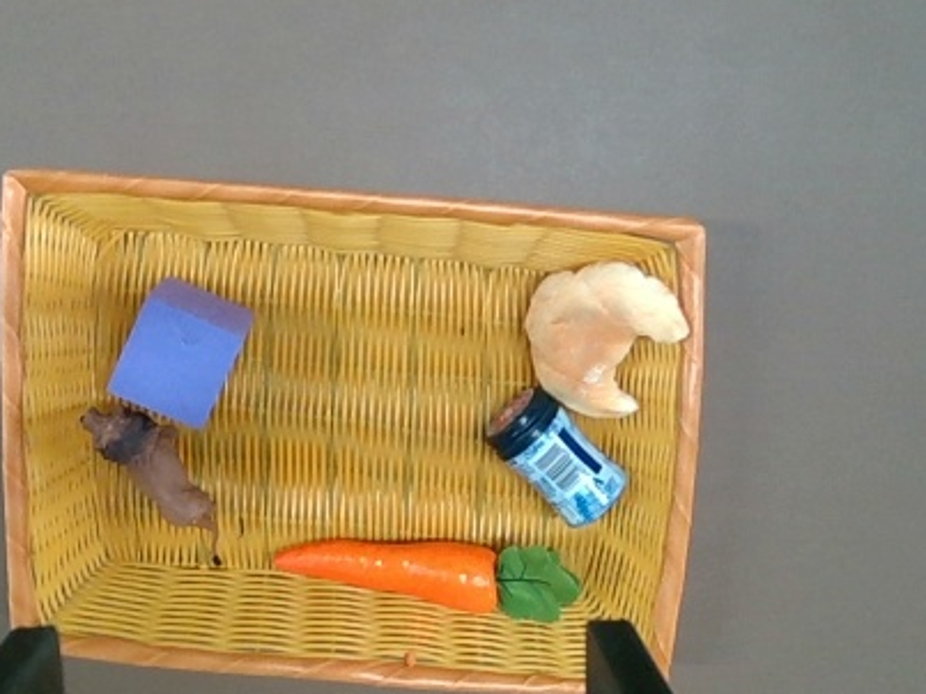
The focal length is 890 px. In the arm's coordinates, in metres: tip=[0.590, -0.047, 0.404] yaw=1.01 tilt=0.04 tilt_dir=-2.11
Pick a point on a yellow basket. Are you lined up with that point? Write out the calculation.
Yellow basket: at (384, 352)
Spot straight below the gripper: (385, 332)
Error right in the image ≈ -0.001 m
Error up in the image ≈ -0.014 m
Image right, in the arm's axes = (cos(yaw), sin(yaw)) = (cos(1.01), sin(1.01)) = (0.532, 0.847)
Image up, in the arm's axes = (-sin(yaw), cos(yaw)) = (-0.847, 0.532)
Move = error right * image right + error up * image up = -0.001 * (0.532, 0.847) + (-0.014) * (-0.847, 0.532) = (0.011, -0.008) m
New position = tip + move = (0.590, -0.047) + (0.011, -0.008) = (0.601, -0.055) m
Length of the move = sqrt(0.011^2 + (-0.008)^2) = 0.014 m
Lined up (within 0.02 m)? 0.014 < 0.02, so yes
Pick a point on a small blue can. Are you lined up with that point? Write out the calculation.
Small blue can: at (536, 435)
Spot straight below the gripper: (385, 332)
Error right in the image ≈ 0.089 m
Error up in the image ≈ -0.057 m
Image right, in the arm's axes = (cos(yaw), sin(yaw)) = (cos(1.01), sin(1.01)) = (0.532, 0.847)
Image up, in the arm's axes = (-sin(yaw), cos(yaw)) = (-0.847, 0.532)
Move = error right * image right + error up * image up = 0.089 * (0.532, 0.847) + (-0.057) * (-0.847, 0.532) = (0.096, 0.045) m
New position = tip + move = (0.590, -0.047) + (0.096, 0.045) = (0.686, -0.002) m
Length of the move = sqrt(0.096^2 + 0.045^2) = 0.106 m
Lined up (within 0.02 m)? 0.106 >= 0.02, so no
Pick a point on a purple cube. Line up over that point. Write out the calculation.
Purple cube: at (189, 332)
Spot straight below the gripper: (385, 332)
Error right in the image ≈ -0.108 m
Error up in the image ≈ 0.010 m
Image right, in the arm's axes = (cos(yaw), sin(yaw)) = (cos(1.01), sin(1.01)) = (0.532, 0.847)
Image up, in the arm's axes = (-sin(yaw), cos(yaw)) = (-0.847, 0.532)
Move = error right * image right + error up * image up = -0.108 * (0.532, 0.847) + 0.010 * (-0.847, 0.532) = (-0.066, -0.086) m
New position = tip + move = (0.590, -0.047) + (-0.066, -0.086) = (0.524, -0.133) m
Length of the move = sqrt((-0.066)^2 + (-0.086)^2) = 0.108 m
Lined up to begin with (within 0.02 m)? 0.108 >= 0.02, so no
